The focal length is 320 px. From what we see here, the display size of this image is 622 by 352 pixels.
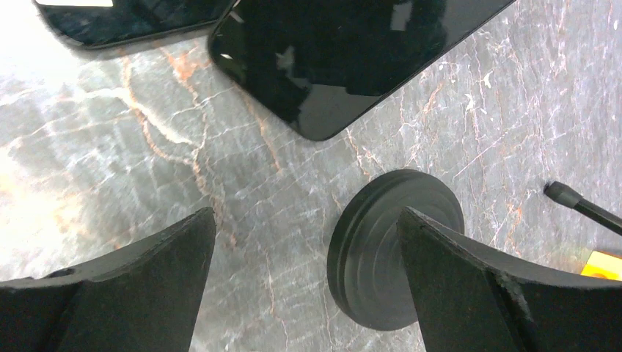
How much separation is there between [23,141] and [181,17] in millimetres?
77

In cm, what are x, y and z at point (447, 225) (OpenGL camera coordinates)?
(9.6, -3.4, -22.0)

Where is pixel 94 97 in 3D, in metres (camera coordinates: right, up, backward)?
(-0.087, 0.032, -0.127)

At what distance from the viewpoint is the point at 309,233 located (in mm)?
188

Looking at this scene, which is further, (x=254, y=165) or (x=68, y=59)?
(x=254, y=165)

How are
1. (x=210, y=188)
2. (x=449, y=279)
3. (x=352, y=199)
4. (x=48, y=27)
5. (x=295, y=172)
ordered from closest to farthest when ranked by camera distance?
(x=449, y=279), (x=48, y=27), (x=210, y=188), (x=295, y=172), (x=352, y=199)

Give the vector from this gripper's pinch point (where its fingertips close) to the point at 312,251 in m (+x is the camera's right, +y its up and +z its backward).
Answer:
(0.003, -0.028, -0.042)

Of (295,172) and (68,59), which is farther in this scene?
(295,172)

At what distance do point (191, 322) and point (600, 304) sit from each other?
0.384 ft

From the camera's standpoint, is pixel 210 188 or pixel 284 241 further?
pixel 284 241

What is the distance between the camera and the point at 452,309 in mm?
93

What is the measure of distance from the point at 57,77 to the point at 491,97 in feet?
0.885

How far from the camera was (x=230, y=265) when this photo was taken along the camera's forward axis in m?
0.168

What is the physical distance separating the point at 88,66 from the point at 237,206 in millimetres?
87

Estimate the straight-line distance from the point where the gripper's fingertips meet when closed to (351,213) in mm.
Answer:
51

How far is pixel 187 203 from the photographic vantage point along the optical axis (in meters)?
0.152

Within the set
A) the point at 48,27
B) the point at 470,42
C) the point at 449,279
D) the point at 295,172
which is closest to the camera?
the point at 449,279

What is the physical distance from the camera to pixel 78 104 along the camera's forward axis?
0.410ft

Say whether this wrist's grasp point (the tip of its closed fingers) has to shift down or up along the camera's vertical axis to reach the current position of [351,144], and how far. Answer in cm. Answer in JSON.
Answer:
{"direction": "up", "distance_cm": 3.7}

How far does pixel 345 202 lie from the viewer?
0.645 feet

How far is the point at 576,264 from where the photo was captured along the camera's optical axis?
377mm

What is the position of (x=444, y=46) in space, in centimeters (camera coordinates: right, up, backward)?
(5.2, 5.0, -12.0)

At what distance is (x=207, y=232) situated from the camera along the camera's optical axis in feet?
0.442

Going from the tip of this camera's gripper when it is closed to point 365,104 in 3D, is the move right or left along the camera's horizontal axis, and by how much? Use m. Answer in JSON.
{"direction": "right", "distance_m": 0.027}

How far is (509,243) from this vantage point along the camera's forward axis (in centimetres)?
29.7

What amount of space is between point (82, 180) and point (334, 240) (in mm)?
132

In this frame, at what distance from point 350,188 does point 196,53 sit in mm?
113
